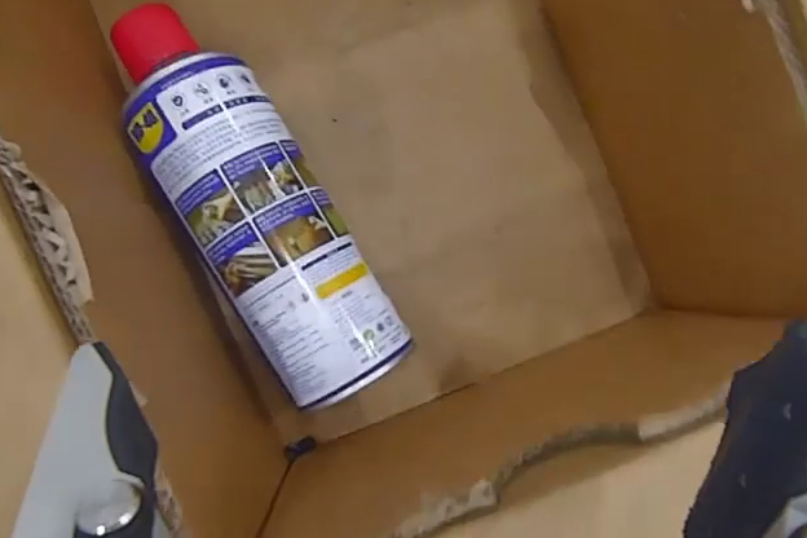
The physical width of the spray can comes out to 5.8 cm.
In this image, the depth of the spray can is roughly 25.2 cm.
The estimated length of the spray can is 19.3 cm.
